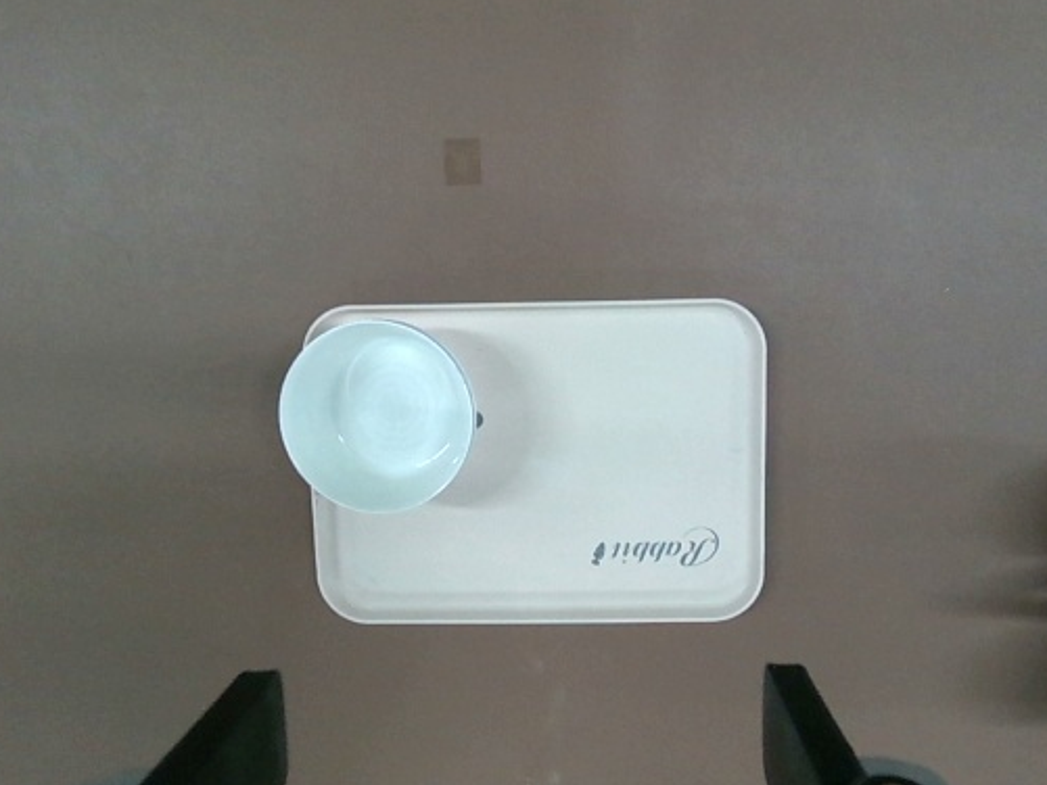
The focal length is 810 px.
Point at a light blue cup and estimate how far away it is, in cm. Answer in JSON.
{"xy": [375, 393], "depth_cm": 53.0}
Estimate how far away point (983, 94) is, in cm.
51.2
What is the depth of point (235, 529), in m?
0.564
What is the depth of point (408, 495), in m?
0.512
